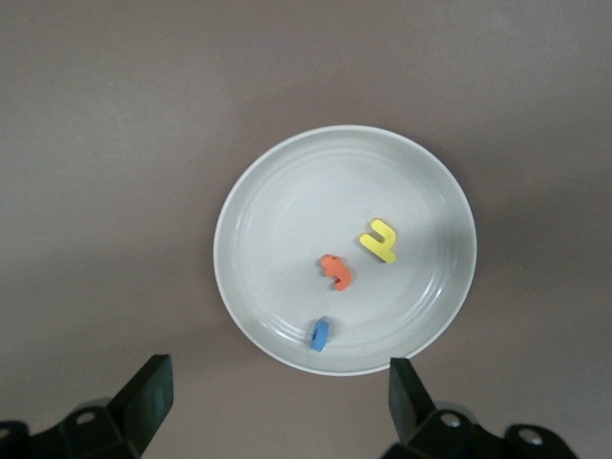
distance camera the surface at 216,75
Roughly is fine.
11 inches
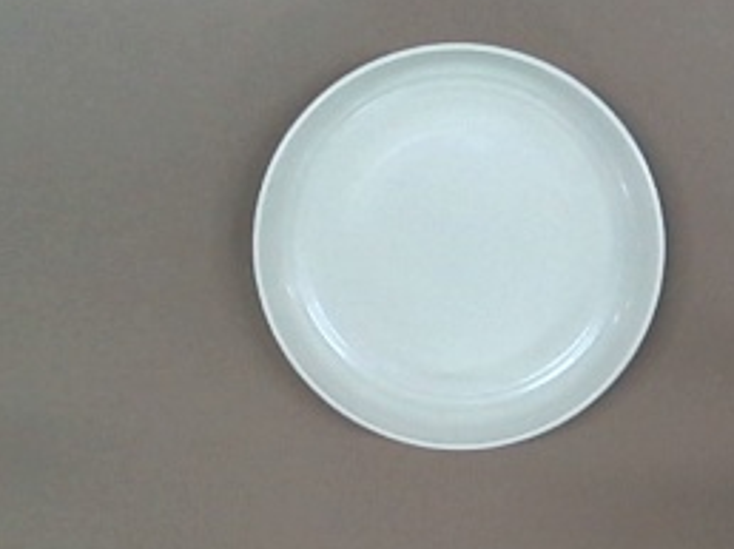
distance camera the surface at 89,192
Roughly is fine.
22 inches
